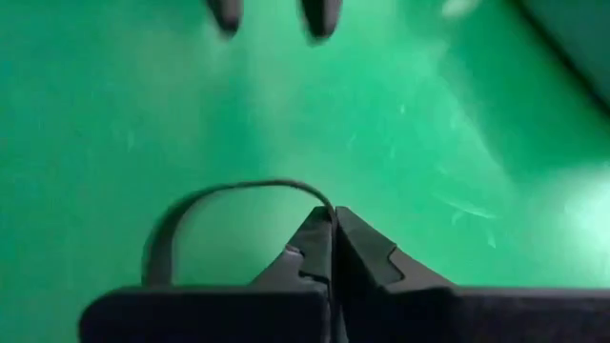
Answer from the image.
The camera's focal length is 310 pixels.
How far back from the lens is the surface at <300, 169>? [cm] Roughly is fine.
Approximately 20 centimetres
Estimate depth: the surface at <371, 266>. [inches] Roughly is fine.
Approximately 3 inches
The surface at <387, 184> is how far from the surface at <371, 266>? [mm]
Approximately 144 millimetres
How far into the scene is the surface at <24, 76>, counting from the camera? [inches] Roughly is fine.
Approximately 7 inches
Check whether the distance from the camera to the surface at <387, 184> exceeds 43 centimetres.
No
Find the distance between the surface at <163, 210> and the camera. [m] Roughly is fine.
Approximately 0.17 metres
